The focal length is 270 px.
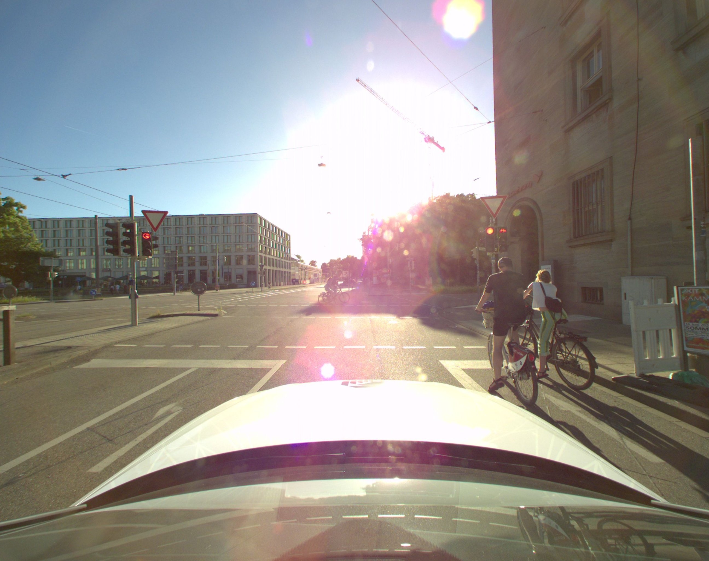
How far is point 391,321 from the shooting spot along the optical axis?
996 centimetres

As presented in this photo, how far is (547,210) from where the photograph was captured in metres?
10.6

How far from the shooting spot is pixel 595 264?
8.45 m

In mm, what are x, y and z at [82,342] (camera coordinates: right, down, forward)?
(-6950, 1579, 6648)

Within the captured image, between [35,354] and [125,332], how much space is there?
7.34 ft

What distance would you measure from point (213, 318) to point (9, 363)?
6050 mm

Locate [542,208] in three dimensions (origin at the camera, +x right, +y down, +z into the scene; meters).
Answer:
(7.48, -2.86, 10.86)

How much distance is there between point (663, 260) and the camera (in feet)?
21.4

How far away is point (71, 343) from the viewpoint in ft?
21.6

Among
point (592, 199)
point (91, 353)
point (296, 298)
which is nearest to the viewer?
point (91, 353)

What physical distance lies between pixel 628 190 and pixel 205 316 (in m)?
15.2

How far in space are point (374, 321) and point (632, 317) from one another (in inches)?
286

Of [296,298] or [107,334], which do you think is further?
[296,298]

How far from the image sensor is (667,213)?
6.42 metres

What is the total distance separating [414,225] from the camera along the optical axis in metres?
44.6

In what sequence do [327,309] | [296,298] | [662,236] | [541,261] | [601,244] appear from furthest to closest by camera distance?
[296,298]
[327,309]
[541,261]
[601,244]
[662,236]

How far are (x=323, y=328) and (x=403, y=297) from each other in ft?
47.2

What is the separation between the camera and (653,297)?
3.70 m

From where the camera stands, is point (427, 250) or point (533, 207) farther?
point (427, 250)

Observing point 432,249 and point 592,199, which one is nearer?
point 592,199

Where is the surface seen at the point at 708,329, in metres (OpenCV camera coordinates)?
(4.51, 0.64, 3.42)

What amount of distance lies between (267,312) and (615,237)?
13.3 meters

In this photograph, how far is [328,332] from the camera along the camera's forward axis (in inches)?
315
